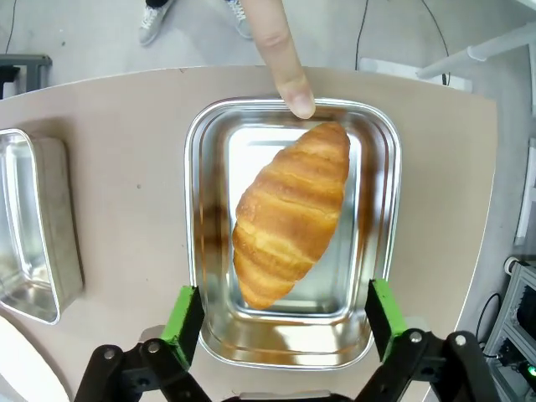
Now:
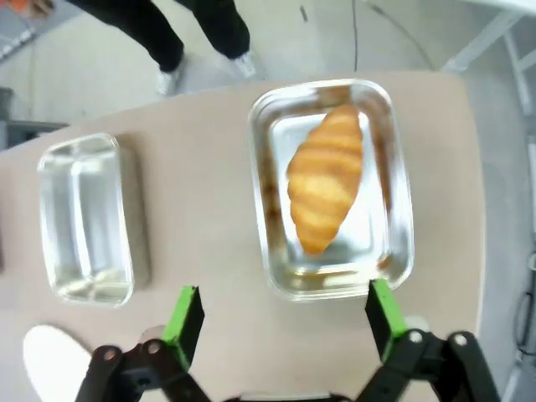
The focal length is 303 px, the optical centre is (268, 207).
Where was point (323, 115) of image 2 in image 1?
[302, 133]
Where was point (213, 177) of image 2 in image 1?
[151, 188]
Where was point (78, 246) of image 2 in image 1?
[14, 238]
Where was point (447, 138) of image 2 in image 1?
[459, 183]
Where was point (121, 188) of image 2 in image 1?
[41, 199]
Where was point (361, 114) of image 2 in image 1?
[352, 138]
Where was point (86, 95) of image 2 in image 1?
[68, 26]
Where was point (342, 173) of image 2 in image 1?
[309, 232]
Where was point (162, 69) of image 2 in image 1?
[148, 3]
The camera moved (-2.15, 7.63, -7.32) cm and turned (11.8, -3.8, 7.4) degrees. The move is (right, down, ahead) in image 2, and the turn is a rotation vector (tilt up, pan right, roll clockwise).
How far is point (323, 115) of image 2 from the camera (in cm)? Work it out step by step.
In image 1: (302, 133)
Lens distortion: small
Corrected for the turn = (302, 133) rotated by (-11.8, 3.8, -7.4) degrees = (316, 191)
Shift in y = 191 − 115 = 76 px
Pixels from centre = 191 − 207 = -16 px
Depth = (focal length × move down − pixels from centre × move ahead) / shift = (303 × 7.63 − (-16) × (-7.32)) / 76 = (2311.89 − 117.12) / 76 = 2194.77 / 76 = 28.9 cm
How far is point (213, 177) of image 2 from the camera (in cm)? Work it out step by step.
In image 1: (151, 188)
Lens distortion: too large to triangulate
Estimated depth ≈ 31.3 cm
